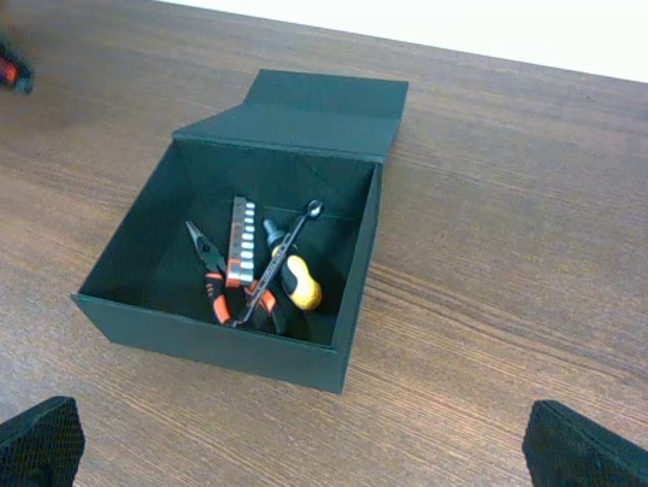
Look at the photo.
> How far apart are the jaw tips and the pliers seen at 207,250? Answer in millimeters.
Something like 358 millimeters.
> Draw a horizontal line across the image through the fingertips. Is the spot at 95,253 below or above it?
The spot at 95,253 appears above the fingertips in the image.
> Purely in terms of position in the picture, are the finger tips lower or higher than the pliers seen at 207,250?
The finger tips are lower in the picture.
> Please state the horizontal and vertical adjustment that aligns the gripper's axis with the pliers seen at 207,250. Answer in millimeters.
The sideways and vertical offset from the gripper's axis to the pliers seen at 207,250 is 92 millimeters to the left and 108 millimeters down.
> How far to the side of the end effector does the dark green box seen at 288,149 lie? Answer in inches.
Estimate: 0.6 inches to the left.
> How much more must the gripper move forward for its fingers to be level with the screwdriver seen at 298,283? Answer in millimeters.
Close to 271 millimeters.
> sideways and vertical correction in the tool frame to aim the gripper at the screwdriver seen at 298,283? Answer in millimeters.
Move the gripper 5 millimeters to the left and 112 millimeters down.
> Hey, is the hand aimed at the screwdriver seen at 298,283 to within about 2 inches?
no
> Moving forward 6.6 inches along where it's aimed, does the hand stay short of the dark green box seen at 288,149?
yes
